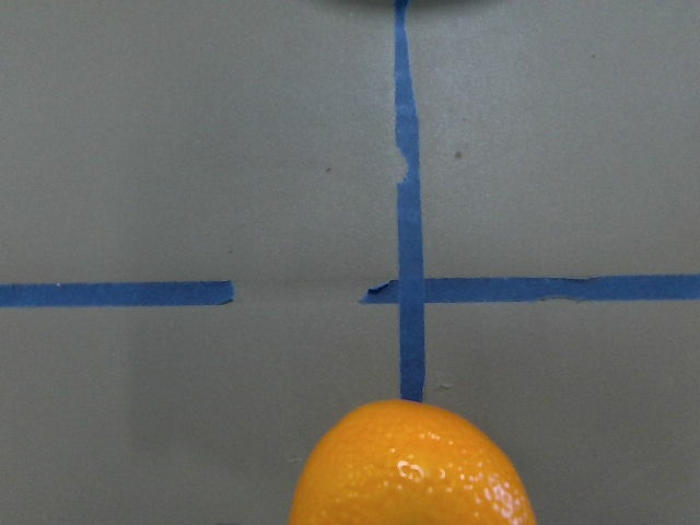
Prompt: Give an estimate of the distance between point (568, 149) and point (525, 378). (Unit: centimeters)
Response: 9.6 centimeters

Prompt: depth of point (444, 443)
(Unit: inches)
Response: 5.7 inches

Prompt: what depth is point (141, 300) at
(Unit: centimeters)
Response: 20.9 centimeters

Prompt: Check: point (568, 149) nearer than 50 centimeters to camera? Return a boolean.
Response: True

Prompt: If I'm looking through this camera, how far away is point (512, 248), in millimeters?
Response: 204 millimeters

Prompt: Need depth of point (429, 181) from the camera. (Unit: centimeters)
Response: 21.2 centimeters

